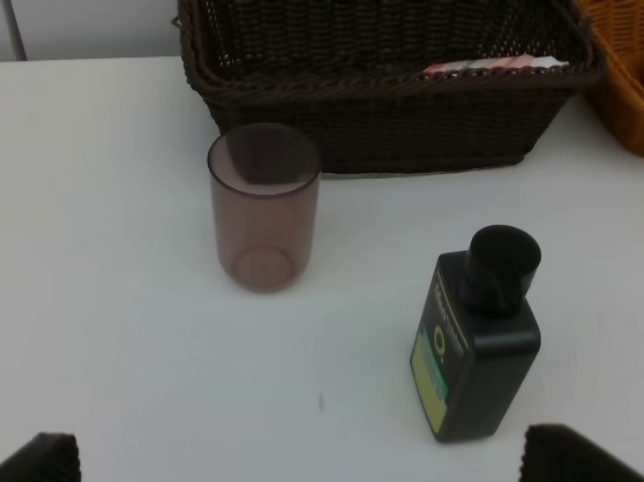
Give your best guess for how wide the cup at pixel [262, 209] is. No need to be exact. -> 6 centimeters
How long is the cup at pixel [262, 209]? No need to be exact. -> 11 centimeters
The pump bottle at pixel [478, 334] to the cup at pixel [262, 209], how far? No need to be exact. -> 14 centimeters
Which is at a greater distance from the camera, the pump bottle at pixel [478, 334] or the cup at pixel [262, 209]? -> the cup
